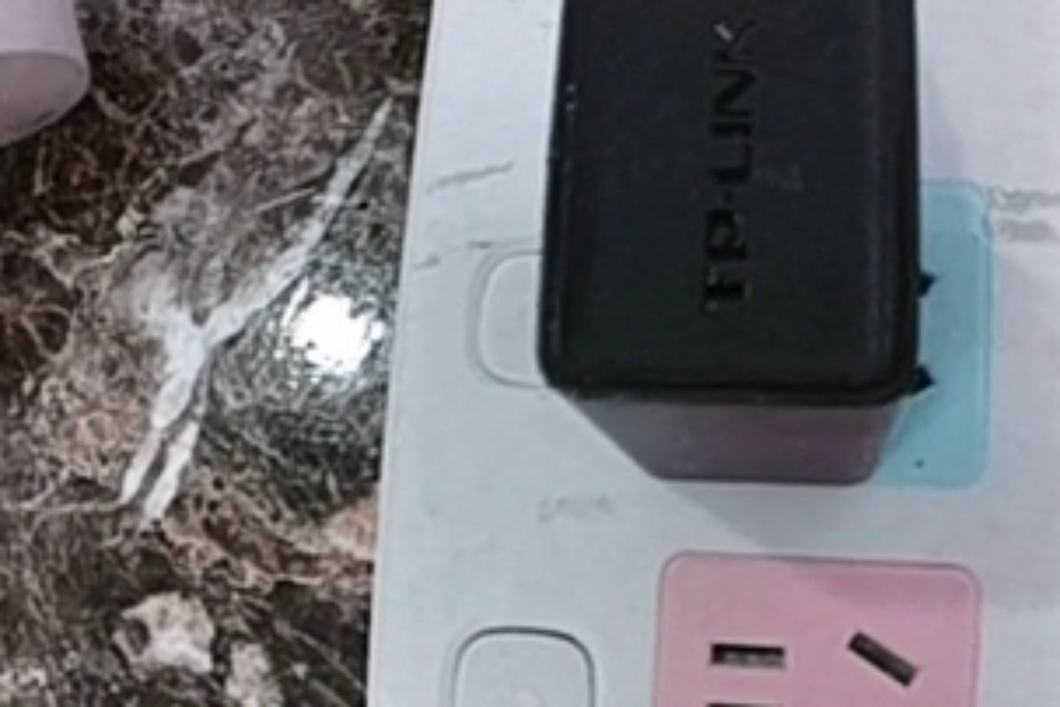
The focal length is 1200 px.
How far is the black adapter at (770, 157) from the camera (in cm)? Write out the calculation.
Physical span ≈ 2.5 cm
Edges: (553, 149), (917, 164)
Apparent span = √((917 - 553)² + (164 - 149)²) = 364 px
Depth = focal length · physical span / apparent span = 1200 · 2.5 / 364 = 8.2 cm
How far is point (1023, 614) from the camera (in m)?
0.12
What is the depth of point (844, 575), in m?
0.12
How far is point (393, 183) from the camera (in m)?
0.16
